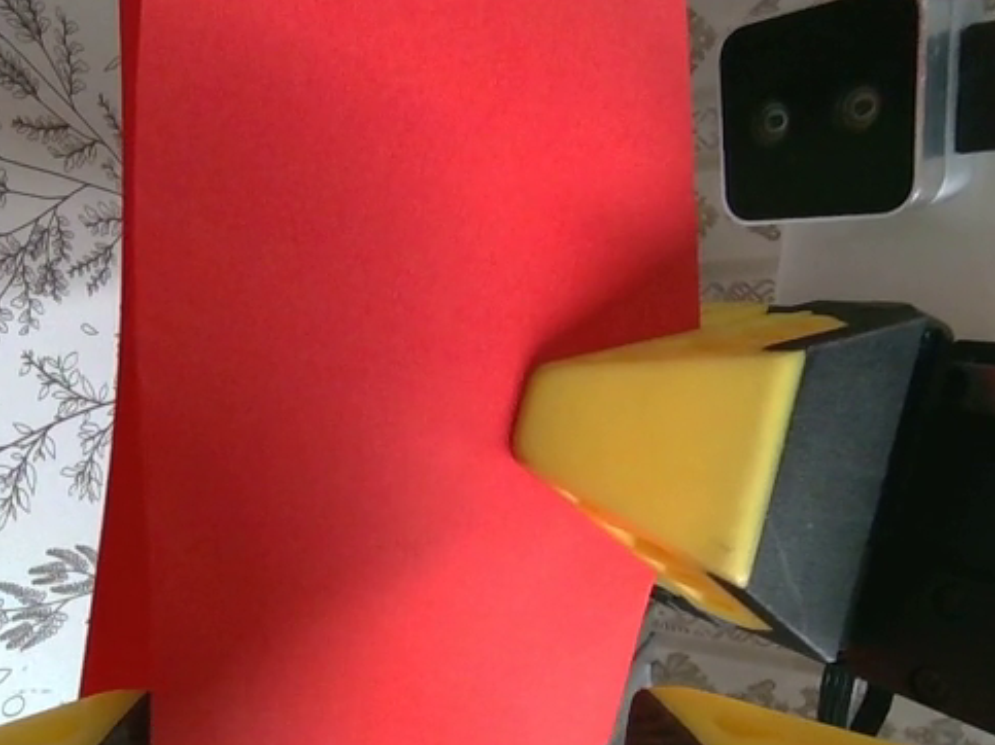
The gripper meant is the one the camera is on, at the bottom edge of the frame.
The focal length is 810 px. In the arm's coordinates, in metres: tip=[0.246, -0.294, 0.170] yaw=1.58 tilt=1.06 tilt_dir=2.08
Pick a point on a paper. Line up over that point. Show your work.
Paper: pixel (378, 348)
Going straight down, the gripper lands at: (276, 696)
Error right in the image ≈ 0.009 m
Error up in the image ≈ 0.045 m
Image right, in the arm's axes = (cos(yaw), sin(yaw)) = (cos(1.58), sin(1.58)) = (-0.009, 1.000)
Image up, in the arm's axes = (-sin(yaw), cos(yaw)) = (-1.000, -0.009)
Move = error right × image right + error up × image up = 0.009 × (-0.009, 1.000) + 0.045 × (-1.000, -0.009) = (-0.045, 0.009) m
Target = tip + move = (0.246, -0.294) + (-0.045, 0.009) = (0.201, -0.285) m
Length of the move = √((-0.045)² + 0.009²) = 0.046 m
Already lined up (within 0.02 m)? 0.046 ≥ 0.02, so no
